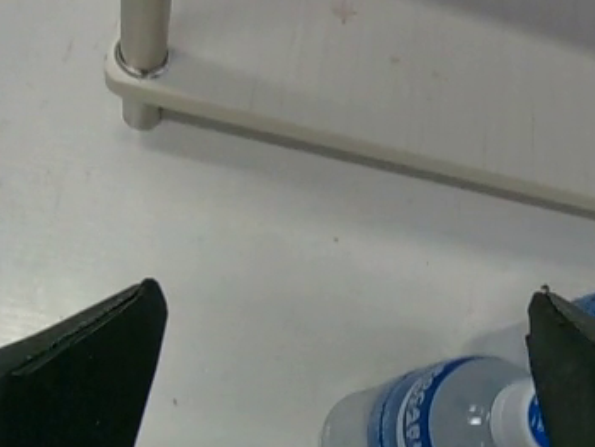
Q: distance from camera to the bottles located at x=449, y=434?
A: 24.5 centimeters.
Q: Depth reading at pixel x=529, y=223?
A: 48.1 centimeters.
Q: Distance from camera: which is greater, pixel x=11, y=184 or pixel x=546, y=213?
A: Pixel x=546, y=213.
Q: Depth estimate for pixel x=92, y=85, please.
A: 44.4 centimeters.
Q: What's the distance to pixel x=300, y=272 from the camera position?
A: 43.1 centimeters.
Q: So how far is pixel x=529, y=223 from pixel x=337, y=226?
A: 14.9 centimeters.
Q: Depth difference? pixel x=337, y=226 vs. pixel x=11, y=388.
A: 35.4 centimeters.
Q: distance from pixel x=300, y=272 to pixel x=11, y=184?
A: 18.0 centimeters.
